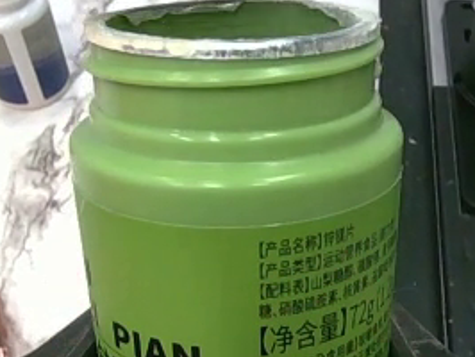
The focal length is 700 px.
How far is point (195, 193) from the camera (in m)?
0.084
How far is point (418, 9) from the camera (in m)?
0.525
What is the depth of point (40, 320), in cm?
35.8
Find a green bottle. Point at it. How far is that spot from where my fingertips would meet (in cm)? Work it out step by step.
Where the fingertips would meet: at (251, 318), depth ≈ 14.9 cm
Green bottle: at (234, 154), depth ≈ 8.4 cm
Ahead = object depth - fingertip depth = 8.4 - 14.9 = -6.5 cm
Right of the fingertips ≈ 0.1 cm
Down from the fingertips ≈ -2.8 cm
Straight-line distance = sqrt(ahead^2 + right^2 + down^2) = sqrt((-6.5)^2 + 0.1^2 + (-2.8)^2) = 7.1 cm
